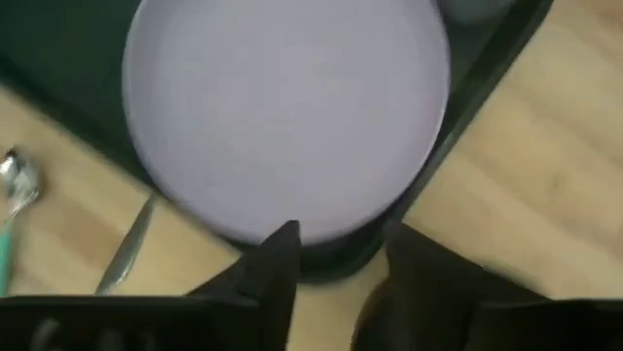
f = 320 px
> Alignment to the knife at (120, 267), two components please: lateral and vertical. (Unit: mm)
199 mm to the left and 134 mm down.
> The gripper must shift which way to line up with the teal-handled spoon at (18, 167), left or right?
Left.
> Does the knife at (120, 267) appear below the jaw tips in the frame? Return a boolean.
True.
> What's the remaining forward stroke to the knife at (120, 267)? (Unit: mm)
160 mm.
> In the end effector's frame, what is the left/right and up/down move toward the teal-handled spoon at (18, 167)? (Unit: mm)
298 mm to the left and 42 mm down.
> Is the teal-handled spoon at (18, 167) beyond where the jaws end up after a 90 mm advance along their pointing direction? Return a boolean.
True
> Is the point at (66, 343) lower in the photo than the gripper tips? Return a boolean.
True.
